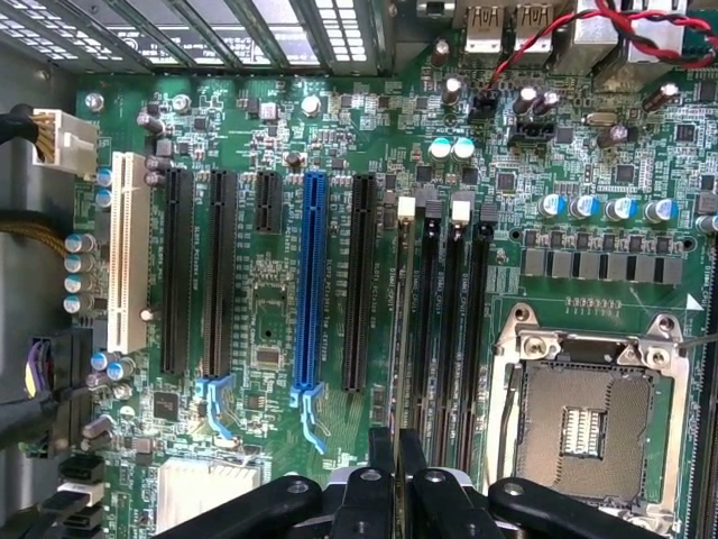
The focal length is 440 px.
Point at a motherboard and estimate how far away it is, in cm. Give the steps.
Location: (432, 252)
Edges: (67, 288), (709, 287)
Apparent size = sqrt((709 - 67)^2 + (288 - 287)^2) = 642 px
Real size: about 27.1 cm
Distance = focal length * real size / apparent size = 440 * 27.1 / 642 = 18.6 cm
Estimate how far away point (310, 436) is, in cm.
18.1
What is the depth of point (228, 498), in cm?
19.4
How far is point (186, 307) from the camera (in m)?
0.197
